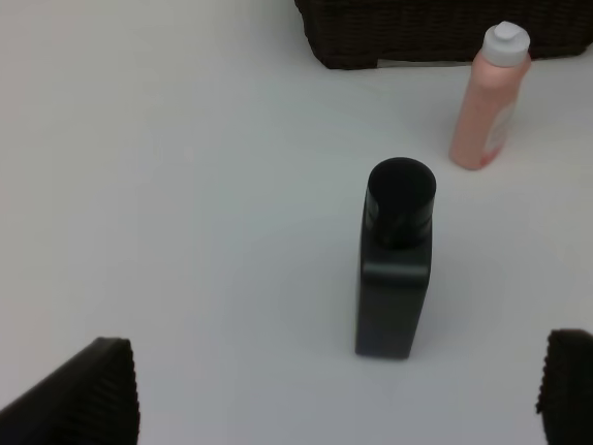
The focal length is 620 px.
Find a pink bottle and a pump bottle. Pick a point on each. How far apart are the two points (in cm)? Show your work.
Pink bottle: pixel (490, 99), depth ≈ 40.3 cm
Pump bottle: pixel (396, 269), depth ≈ 29.3 cm
Difference across the image ≈ 12.2 cm
Depth difference = 40.3 - 29.3 = 11.0 cm
Distance = √(difference across the image² + depth difference²) = √(12.2² + 11.0²) = 16.4 cm
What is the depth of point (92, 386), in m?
0.102
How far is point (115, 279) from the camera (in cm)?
41.0
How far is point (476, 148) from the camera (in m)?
0.448
